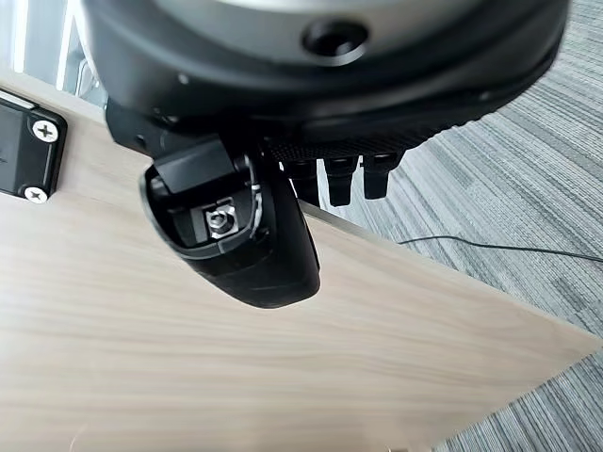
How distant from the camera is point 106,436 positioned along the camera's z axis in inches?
9.95

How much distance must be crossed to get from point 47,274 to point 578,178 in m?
0.933

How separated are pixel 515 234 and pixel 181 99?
2.882 feet

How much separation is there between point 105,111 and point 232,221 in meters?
0.037

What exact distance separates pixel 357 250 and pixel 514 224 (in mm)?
759

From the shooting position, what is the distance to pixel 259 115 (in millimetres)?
54

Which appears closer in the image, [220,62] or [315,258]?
[220,62]

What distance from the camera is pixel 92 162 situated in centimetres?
11.9

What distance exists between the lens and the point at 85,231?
0.454 ft

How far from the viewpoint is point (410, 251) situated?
0.636 feet

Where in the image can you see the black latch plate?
[27, 151]

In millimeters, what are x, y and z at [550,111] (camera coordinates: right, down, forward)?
(658, -325, 743)

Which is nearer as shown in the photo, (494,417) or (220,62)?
(220,62)

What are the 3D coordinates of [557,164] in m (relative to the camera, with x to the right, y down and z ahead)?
(0.631, -0.175, 0.696)

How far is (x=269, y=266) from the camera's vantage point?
0.228ft

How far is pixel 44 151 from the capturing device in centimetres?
10.9

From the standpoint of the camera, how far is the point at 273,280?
0.074m

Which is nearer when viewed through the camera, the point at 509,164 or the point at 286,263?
the point at 286,263
